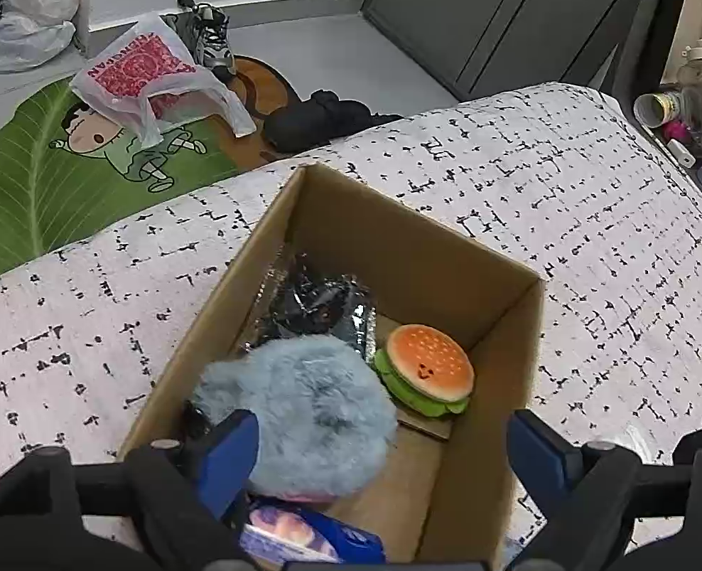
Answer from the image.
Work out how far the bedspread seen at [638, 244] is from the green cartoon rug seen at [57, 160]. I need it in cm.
98.0

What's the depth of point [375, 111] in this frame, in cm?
130.1

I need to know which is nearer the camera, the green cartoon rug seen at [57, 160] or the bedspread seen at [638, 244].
bedspread

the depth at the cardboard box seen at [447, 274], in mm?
305

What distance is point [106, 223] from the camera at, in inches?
33.6

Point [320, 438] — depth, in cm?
23.1

